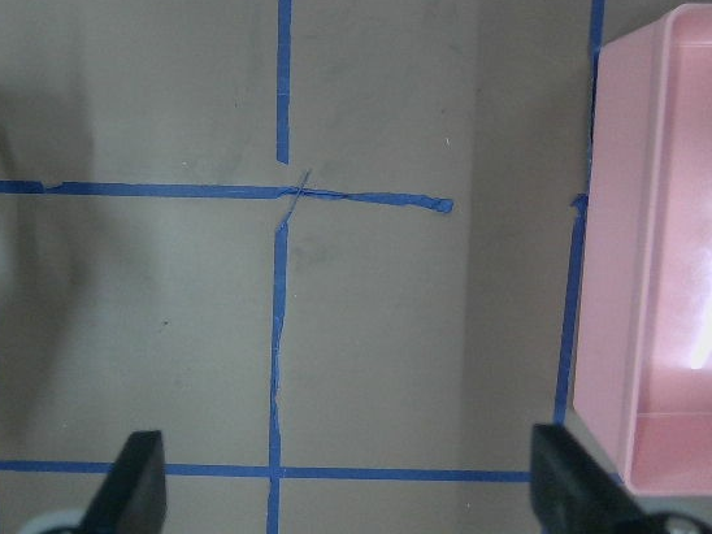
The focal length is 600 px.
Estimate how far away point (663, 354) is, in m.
0.491
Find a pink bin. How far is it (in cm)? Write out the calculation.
Position in the image: (647, 108)
Endpoints: (643, 29), (643, 494)
Apparent size = 494 − 29 = 465 px
True size ≈ 30.7 cm
Distance from the camera = focal length × true size ÷ apparent size = 600 × 30.7 ÷ 465 = 39.6 cm
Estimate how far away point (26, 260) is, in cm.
48.3
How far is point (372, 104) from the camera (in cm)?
46.3
